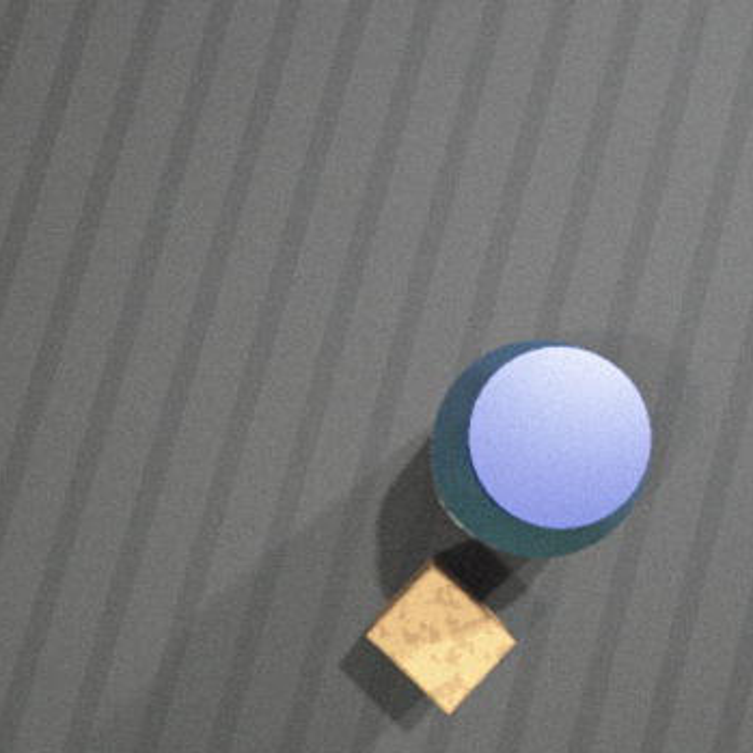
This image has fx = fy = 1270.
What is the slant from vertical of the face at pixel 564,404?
90°.
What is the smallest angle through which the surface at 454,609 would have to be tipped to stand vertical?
89°.
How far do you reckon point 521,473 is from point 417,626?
7 cm.
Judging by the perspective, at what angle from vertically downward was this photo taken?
7°.
